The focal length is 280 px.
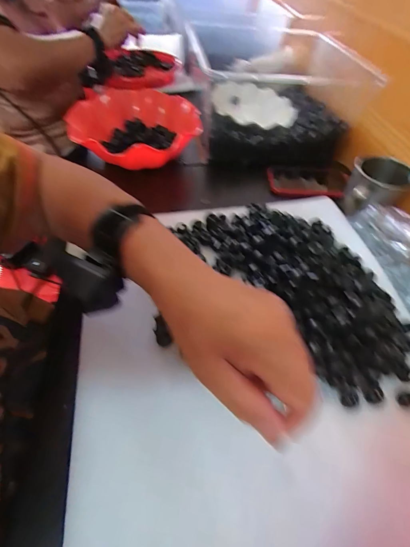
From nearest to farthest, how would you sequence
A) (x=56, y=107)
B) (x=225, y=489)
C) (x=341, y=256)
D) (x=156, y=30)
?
(x=225, y=489), (x=341, y=256), (x=56, y=107), (x=156, y=30)

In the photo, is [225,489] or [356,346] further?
[356,346]

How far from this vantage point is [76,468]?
243mm

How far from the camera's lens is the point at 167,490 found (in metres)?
0.24

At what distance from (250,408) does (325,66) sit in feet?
2.40

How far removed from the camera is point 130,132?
0.52 m

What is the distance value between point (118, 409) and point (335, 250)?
0.30 meters

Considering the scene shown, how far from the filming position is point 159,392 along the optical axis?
28.2cm

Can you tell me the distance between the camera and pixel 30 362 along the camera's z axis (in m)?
0.27

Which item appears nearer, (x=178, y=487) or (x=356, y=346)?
(x=178, y=487)

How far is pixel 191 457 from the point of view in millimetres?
257

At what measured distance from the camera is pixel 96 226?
232 millimetres

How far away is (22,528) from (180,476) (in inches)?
4.92

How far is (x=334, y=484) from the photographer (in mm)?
233

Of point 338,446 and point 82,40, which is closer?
point 338,446

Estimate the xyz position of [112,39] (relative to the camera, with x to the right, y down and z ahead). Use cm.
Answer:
(-23.0, -58.3, 69.2)

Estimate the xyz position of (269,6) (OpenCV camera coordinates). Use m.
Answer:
(0.156, -0.641, 0.667)

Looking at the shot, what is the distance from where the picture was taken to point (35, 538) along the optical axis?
214 millimetres

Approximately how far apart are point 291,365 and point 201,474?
0.552 ft

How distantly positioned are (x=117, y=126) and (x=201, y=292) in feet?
1.61

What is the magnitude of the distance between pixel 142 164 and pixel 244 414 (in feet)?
1.39

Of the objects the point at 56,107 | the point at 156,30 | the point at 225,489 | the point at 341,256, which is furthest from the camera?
the point at 156,30

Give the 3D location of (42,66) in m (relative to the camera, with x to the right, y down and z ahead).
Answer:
(-0.343, -0.438, 0.587)
